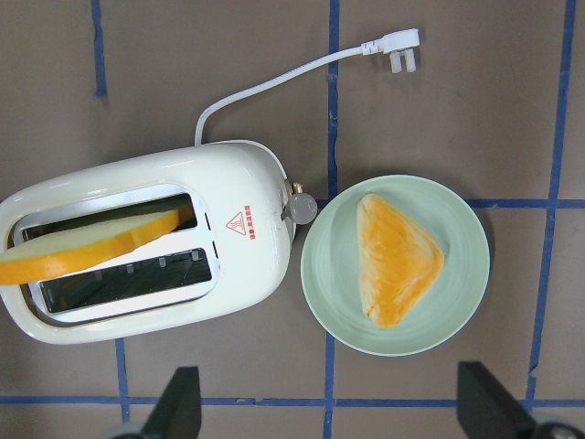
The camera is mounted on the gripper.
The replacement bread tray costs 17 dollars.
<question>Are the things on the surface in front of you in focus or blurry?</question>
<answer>Mostly in focus</answer>
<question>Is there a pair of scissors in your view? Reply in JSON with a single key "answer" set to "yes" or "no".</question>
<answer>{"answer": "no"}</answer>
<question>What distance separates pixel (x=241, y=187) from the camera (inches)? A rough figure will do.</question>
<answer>12</answer>
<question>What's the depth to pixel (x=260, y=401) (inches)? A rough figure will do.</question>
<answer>19</answer>
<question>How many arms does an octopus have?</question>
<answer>Eight arms</answer>
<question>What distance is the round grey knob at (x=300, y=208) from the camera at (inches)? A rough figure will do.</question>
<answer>13</answer>
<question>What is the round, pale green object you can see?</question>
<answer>It is a plate.</answer>
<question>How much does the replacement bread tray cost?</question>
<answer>17 dollars</answer>
